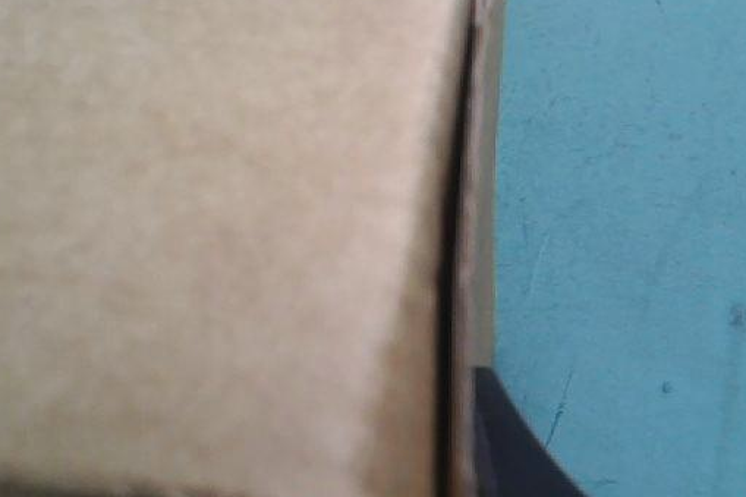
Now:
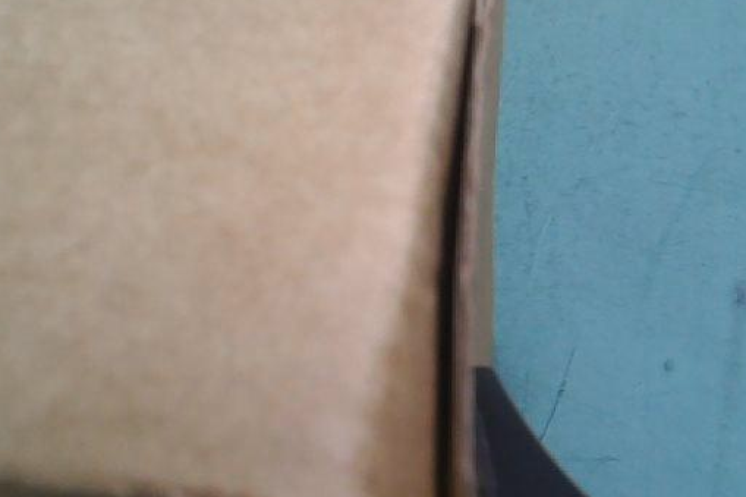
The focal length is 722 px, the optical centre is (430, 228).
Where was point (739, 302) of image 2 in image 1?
[736, 324]
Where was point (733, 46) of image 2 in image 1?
[728, 68]
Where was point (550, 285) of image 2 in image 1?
[548, 306]
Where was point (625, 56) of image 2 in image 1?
[620, 79]
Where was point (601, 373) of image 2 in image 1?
[599, 395]
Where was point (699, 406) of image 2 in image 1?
[698, 429]
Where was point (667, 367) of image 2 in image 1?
[665, 389]
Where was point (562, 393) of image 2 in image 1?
[560, 416]
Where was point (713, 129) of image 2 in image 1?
[708, 151]
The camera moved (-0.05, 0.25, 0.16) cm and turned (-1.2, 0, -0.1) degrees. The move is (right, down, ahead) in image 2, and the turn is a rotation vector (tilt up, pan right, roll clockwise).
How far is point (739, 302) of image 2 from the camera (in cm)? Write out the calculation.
In image 1: (736, 324)
Lens distortion: small
Without the rotation = (736, 324) rotated by (1.2, 0, 0.1) degrees = (735, 309)
Parallax in y = 309 - 302 = 7 px, too small to triangulate
Depth by eye ≈ 25.6 cm
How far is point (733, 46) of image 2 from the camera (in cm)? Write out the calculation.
In image 1: (728, 68)
Lens distortion: small
Without the rotation = (728, 68) rotated by (1.2, 0, 0.1) degrees = (730, 53)
Parallax in y = 53 - 46 = 7 px, too small to triangulate
Depth by eye ≈ 30.2 cm
